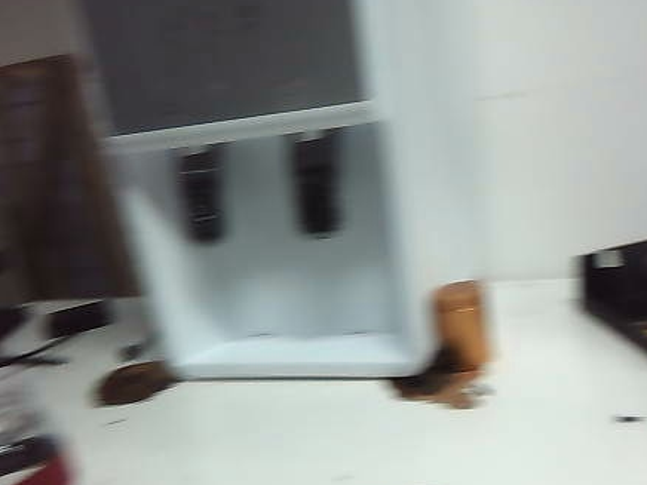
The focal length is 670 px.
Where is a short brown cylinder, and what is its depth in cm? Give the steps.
Pixel: (459, 301)
Edges: (456, 282), (466, 370)
Size in the image = √((466 - 456)² + (370 - 282)²) = 89 px
True size ≈ 7.5 cm
Distance = focal length · true size / size in the image = 670 · 7.5 / 89 = 56.5 cm
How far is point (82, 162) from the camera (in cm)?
203.5
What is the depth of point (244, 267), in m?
0.611
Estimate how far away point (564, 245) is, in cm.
73.3
